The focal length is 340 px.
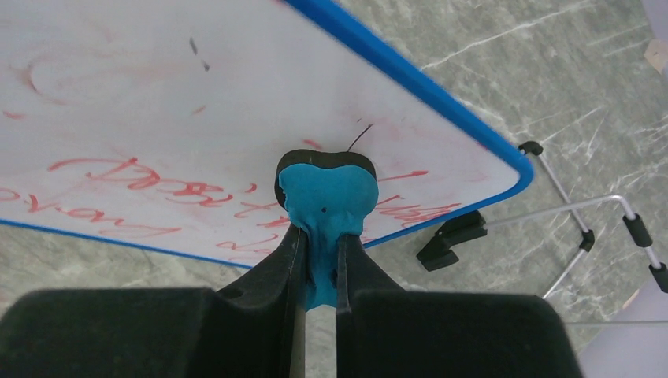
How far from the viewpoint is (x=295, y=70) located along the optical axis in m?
0.101

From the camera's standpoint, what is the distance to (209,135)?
126 mm

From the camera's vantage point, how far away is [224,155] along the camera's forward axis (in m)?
0.136

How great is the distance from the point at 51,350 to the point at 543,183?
1.354 ft

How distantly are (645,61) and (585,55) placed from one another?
0.302ft

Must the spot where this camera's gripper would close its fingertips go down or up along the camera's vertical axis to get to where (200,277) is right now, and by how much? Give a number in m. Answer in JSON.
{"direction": "down", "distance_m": 0.052}

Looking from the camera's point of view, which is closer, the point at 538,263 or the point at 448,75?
the point at 448,75

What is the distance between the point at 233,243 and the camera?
0.715 feet

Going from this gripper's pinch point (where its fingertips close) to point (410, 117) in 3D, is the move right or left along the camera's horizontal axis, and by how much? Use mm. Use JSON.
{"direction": "right", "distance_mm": 30}

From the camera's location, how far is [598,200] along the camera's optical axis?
244 millimetres

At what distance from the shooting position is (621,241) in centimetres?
41.3

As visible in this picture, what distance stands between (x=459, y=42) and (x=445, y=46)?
0.015 metres

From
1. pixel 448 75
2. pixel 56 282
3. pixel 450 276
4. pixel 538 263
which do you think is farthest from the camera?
pixel 538 263

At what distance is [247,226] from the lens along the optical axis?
0.195 meters

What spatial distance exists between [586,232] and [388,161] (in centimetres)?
36.5

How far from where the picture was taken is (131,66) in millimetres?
98

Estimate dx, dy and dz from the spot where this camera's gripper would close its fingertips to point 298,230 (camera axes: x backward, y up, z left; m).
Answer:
(0.017, 0.002, 0.010)

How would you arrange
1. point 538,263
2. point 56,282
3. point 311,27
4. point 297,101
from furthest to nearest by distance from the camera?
point 538,263 → point 56,282 → point 297,101 → point 311,27

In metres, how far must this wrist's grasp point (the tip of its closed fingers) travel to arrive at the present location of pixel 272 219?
0.050

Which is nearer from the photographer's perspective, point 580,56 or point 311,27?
point 311,27

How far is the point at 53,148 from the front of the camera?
12.8 cm

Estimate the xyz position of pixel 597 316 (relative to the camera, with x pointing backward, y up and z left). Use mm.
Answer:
(-417, -159, -317)

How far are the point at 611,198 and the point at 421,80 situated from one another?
8.44 inches

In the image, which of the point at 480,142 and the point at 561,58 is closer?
the point at 480,142

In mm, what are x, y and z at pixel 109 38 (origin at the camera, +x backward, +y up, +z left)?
(-90, 40, 62)

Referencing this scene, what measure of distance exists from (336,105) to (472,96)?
0.826 feet

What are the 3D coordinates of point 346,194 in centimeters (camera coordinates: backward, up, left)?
(-12.9, -0.3, -0.2)
